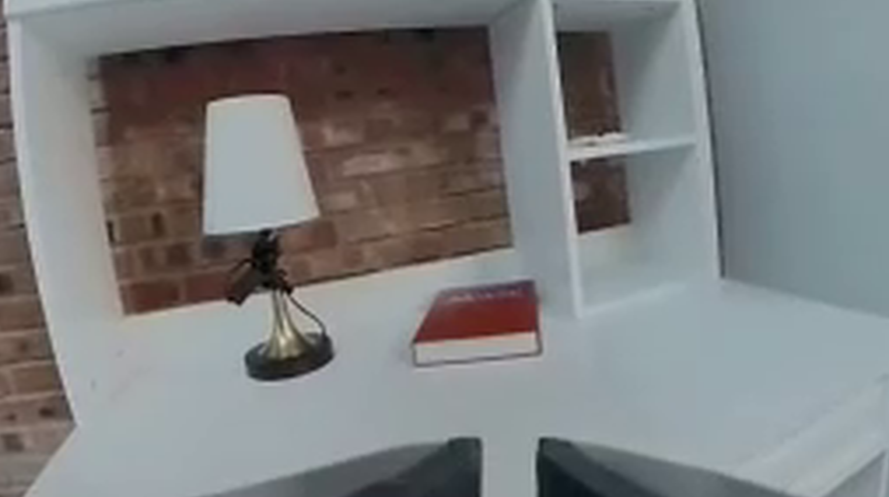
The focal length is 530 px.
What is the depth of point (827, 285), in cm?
99.4
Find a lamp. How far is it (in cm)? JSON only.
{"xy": [257, 211], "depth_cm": 63.9}
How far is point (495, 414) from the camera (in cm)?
53.6
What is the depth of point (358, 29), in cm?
89.5
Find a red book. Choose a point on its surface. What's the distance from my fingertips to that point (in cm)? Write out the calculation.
Where the fingertips would meet: at (476, 431), depth ≈ 10.7 cm
Red book: at (474, 323), depth ≈ 73.7 cm
Forward = object depth - fingertip depth = 73.7 - 10.7 = 63.0 cm
Right of the fingertips ≈ -4.3 cm
Down from the fingertips ≈ 14.7 cm
Straight-line distance = √(forward² + right² + down²) = √(63.0² + (-4.3)² + 14.7²) = 64.8 cm
